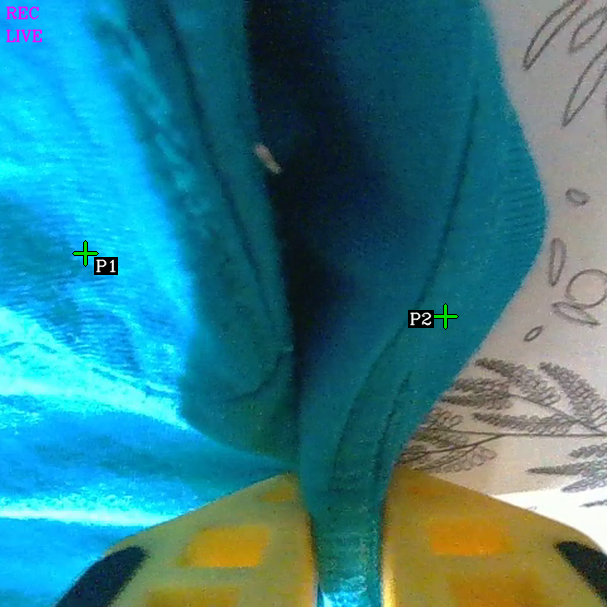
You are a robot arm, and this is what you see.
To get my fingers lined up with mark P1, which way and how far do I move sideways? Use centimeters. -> left by 3.7
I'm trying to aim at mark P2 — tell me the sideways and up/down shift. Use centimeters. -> right by 1.3; up by 4.2
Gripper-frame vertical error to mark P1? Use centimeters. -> up by 4.9
